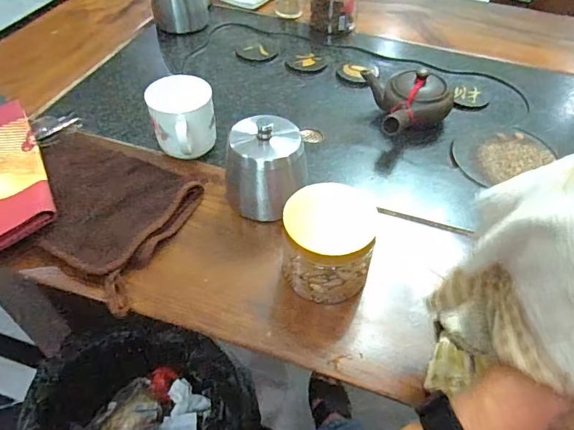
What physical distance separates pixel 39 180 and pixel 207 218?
0.171 metres

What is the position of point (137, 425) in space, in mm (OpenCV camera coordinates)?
(-245, 348, 774)

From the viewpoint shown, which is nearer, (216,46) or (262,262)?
(262,262)

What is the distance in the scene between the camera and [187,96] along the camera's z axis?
516 millimetres

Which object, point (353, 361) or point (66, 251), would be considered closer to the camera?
point (353, 361)

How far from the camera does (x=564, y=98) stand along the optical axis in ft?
2.069

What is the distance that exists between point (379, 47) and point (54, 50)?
0.520 metres

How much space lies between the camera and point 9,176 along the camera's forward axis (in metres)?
0.491

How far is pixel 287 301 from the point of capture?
0.438 m

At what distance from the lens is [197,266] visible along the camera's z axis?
0.457m

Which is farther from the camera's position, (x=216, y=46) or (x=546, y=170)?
(x=216, y=46)

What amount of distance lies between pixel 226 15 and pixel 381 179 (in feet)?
1.522

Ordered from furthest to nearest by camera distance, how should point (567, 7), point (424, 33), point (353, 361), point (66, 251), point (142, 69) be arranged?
point (567, 7) → point (424, 33) → point (142, 69) → point (66, 251) → point (353, 361)

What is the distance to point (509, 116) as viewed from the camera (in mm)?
620

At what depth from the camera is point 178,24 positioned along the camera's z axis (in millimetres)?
759

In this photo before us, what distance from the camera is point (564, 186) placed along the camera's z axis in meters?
0.257

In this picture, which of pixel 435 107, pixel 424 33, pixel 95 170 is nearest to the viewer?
pixel 95 170

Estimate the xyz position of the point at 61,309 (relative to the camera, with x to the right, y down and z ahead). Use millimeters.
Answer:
(-375, 159, 788)

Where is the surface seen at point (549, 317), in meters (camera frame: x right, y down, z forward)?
(0.150, 0.059, 0.248)

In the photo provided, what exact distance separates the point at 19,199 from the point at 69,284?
0.104 meters

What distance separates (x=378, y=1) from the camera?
0.849 m

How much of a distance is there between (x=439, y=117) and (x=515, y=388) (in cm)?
41.8

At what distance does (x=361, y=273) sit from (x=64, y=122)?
0.424 meters
